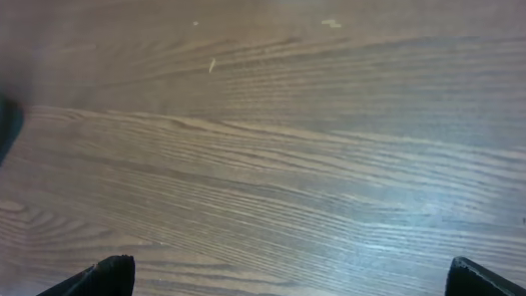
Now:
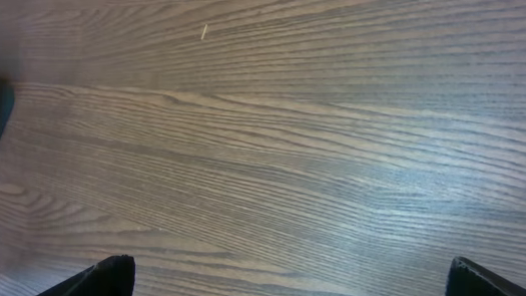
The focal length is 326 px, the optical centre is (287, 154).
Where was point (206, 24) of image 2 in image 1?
[214, 59]
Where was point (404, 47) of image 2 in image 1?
[387, 84]
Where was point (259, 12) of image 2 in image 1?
[262, 51]
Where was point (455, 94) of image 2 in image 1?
[430, 124]
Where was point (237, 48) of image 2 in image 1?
[242, 81]
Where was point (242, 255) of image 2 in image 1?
[240, 266]
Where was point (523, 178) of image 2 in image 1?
[488, 194]
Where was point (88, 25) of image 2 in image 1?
[103, 56]
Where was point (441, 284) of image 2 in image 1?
[421, 289]
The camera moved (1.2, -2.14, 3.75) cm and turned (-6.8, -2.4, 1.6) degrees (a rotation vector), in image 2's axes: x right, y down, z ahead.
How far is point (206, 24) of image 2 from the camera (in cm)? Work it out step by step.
Match in image 1: (214, 59)
Lens distortion: small
Corrected for the turn = (214, 59) rotated by (6.8, 2.4, -1.6) degrees = (222, 18)
Shift in x = 222 - 206 = 16 px
Pixels from centre = 222 - 287 = -65 px
Depth = (focal length * move right - pixels from centre * move ahead) / shift = (326 * 1.2 - (-65) * 3.75) / 16 = (391.2 - (-243.75)) / 16 = 634.95 / 16 = 39.7 cm
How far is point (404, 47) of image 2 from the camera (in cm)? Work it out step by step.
Match in image 1: (387, 84)
Lens distortion: small
Corrected for the turn = (387, 84) rotated by (6.8, 2.4, -1.6) degrees = (403, 38)
Shift in y = 38 - 47 = -9 px, too small to triangulate
Depth by eye ~ 30.3 cm
